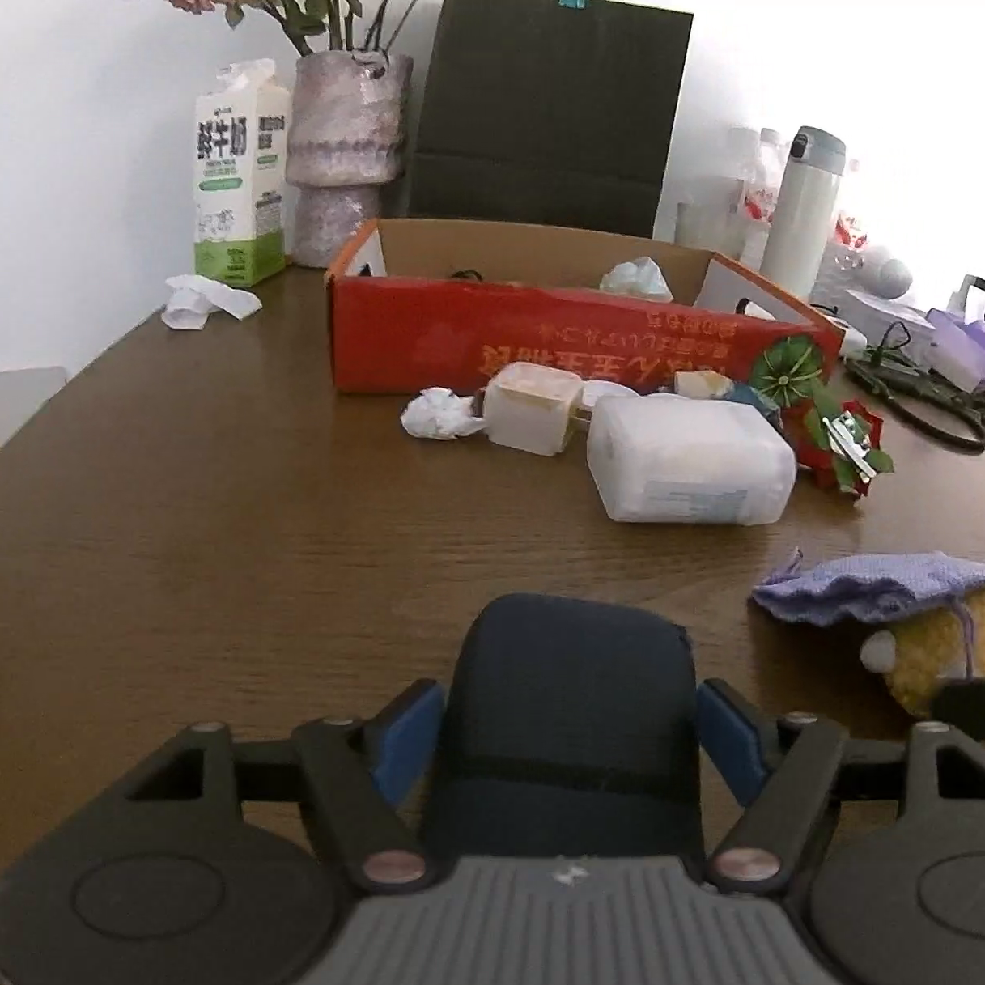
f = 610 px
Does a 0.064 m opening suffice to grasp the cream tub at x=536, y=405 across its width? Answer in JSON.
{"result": true}
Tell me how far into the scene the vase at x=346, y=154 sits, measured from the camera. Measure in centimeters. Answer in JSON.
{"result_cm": 47.3}
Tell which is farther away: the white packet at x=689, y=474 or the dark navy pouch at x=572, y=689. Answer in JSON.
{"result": "white packet"}
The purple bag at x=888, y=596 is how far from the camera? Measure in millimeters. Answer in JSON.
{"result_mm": 186}
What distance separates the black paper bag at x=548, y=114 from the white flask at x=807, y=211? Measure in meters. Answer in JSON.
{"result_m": 0.283}
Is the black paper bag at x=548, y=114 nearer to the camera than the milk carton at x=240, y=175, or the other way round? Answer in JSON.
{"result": "milk carton"}
